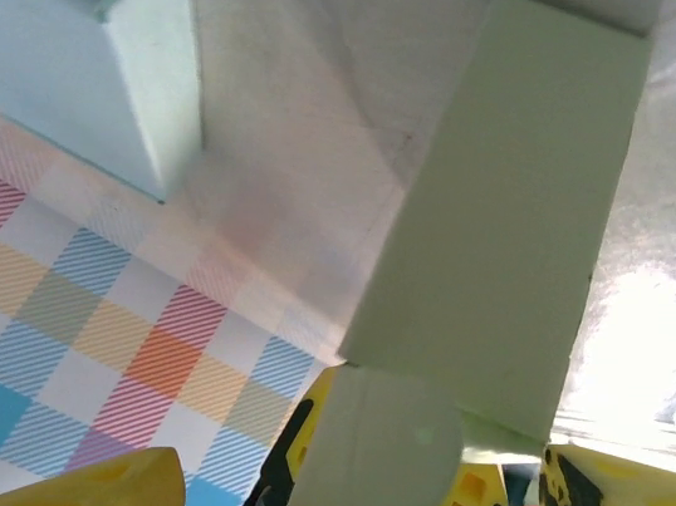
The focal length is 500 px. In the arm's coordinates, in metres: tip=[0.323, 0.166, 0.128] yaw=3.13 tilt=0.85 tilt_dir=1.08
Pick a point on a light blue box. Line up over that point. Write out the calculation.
Light blue box: at (107, 58)
Spot straight below the gripper: (433, 315)
Error right in the image ≈ -0.134 m
Error up in the image ≈ -0.024 m (measured in the arm's xy plane; from this camera angle, the point appears above the landing spot)
Image right, in the arm's axes = (cos(yaw), sin(yaw)) = (cos(3.13), sin(3.13)) = (-1.000, 0.012)
Image up, in the arm's axes = (-sin(yaw), cos(yaw)) = (-0.012, -1.000)
Move = error right × image right + error up × image up = -0.134 × (-1.000, 0.012) + (-0.024) × (-0.012, -1.000) = (0.134, 0.022) m
Target = tip + move = (0.323, 0.166) + (0.134, 0.022) = (0.457, 0.188) m
Length of the move = √(0.134² + 0.022²) = 0.136 m
Lined up already (within 0.02 m)? 0.136 ≥ 0.02, so no
